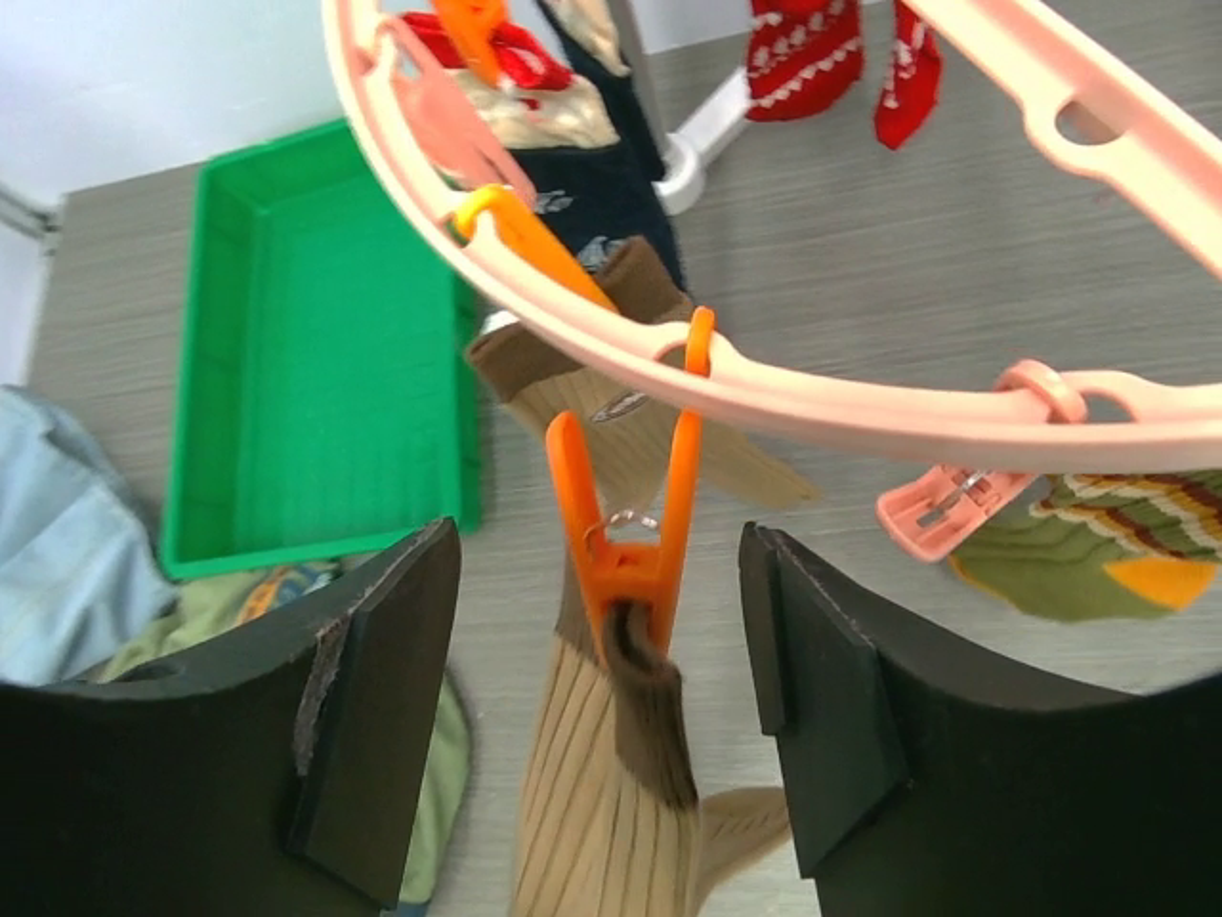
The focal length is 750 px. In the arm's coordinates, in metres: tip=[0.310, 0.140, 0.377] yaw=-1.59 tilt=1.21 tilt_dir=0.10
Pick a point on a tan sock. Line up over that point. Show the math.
Tan sock: pixel (621, 438)
Where the gripper would land: (774, 654)
Error right in the picture: about -0.027 m
Error up in the picture: about 0.062 m
Picture right, in the arm's axes = (cos(yaw), sin(yaw)) = (cos(-1.59), sin(-1.59)) = (-0.019, -1.000)
Picture up, in the arm's axes = (-sin(yaw), cos(yaw)) = (1.000, -0.019)
Move = error right * picture right + error up * picture up = -0.027 * (-0.019, -1.000) + 0.062 * (1.000, -0.019) = (0.063, 0.026) m
Target = tip + move = (0.310, 0.140) + (0.063, 0.026) = (0.373, 0.166) m
Length of the move = sqrt(0.063^2 + 0.026^2) = 0.068 m
Lined up already (within 0.02 m)? 0.068 >= 0.02, so no
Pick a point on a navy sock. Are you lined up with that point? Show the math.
Navy sock: pixel (596, 201)
Where the gripper would land: (774, 654)
Error right in the picture: about -0.045 m
Error up in the picture: about 0.183 m
Picture right, in the arm's axes = (cos(yaw), sin(yaw)) = (cos(-1.59), sin(-1.59)) = (-0.019, -1.000)
Picture up, in the arm's axes = (-sin(yaw), cos(yaw)) = (1.000, -0.019)
Move = error right * picture right + error up * picture up = -0.045 * (-0.019, -1.000) + 0.183 * (1.000, -0.019) = (0.184, 0.042) m
Target = tip + move = (0.310, 0.140) + (0.184, 0.042) = (0.494, 0.182) m
Length of the move = sqrt(0.184^2 + 0.042^2) = 0.189 m
Lined up (within 0.02 m)? 0.189 >= 0.02, so no
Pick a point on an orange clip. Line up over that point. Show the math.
Orange clip: pixel (499, 205)
Where the gripper would land: (774, 654)
Error right in the picture: about -0.017 m
Error up in the picture: about 0.071 m
Picture right, in the arm's axes = (cos(yaw), sin(yaw)) = (cos(-1.59), sin(-1.59)) = (-0.019, -1.000)
Picture up, in the arm's axes = (-sin(yaw), cos(yaw)) = (1.000, -0.019)
Move = error right * picture right + error up * picture up = -0.017 * (-0.019, -1.000) + 0.071 * (1.000, -0.019) = (0.071, 0.016) m
Target = tip + move = (0.310, 0.140) + (0.071, 0.016) = (0.381, 0.156) m
Length of the move = sqrt(0.071^2 + 0.016^2) = 0.073 m
Lined up already (within 0.02 m)? 0.073 >= 0.02, so no
